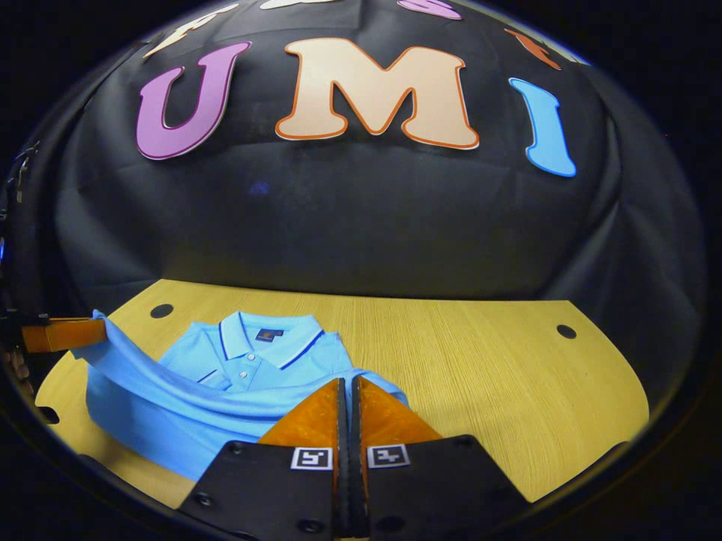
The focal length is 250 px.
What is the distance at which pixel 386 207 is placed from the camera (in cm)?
40.5

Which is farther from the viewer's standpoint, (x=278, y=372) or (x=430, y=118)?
(x=430, y=118)

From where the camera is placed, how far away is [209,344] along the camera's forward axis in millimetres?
301

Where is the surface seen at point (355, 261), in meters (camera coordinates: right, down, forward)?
(-0.010, -0.020, 0.450)

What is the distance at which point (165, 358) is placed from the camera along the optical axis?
9.71 inches

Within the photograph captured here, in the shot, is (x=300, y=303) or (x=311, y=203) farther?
(x=300, y=303)

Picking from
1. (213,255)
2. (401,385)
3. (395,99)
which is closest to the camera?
(401,385)

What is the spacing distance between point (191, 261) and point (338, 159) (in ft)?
1.260

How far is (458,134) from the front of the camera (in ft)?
1.139

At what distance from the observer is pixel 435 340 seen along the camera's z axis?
0.355 m

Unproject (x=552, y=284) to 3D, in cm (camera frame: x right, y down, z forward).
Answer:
(52.1, 3.7, 50.1)

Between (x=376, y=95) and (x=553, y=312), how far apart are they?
61.9 cm

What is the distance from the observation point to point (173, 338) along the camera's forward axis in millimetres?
293

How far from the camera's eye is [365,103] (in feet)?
1.036

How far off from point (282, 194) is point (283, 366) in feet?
1.022

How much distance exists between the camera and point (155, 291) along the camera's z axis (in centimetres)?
40.4

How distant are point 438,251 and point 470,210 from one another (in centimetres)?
11.2
